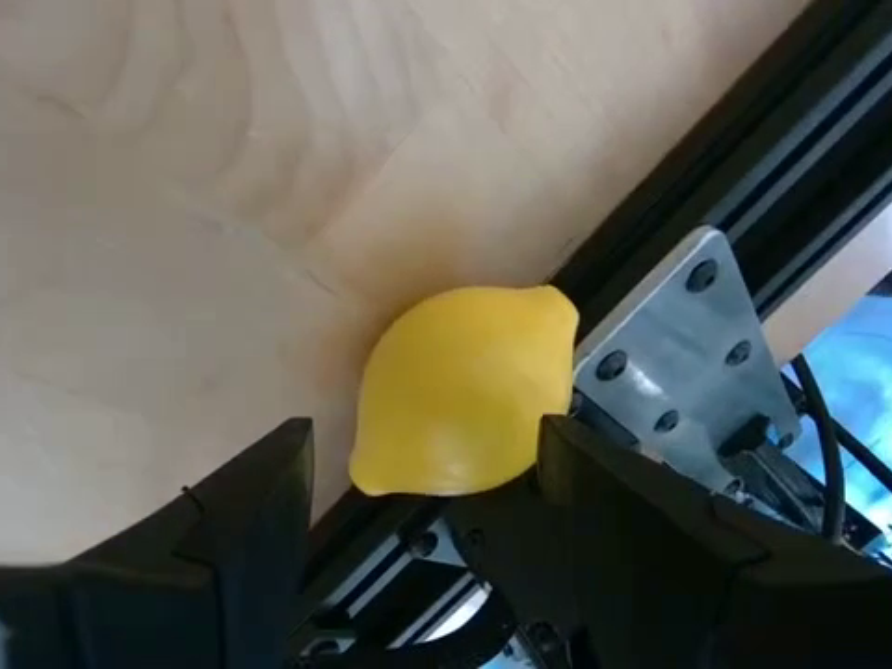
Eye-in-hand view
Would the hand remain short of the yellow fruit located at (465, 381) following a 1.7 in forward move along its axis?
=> no
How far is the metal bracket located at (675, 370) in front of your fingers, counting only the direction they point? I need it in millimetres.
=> 63
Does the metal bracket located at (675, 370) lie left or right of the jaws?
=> right
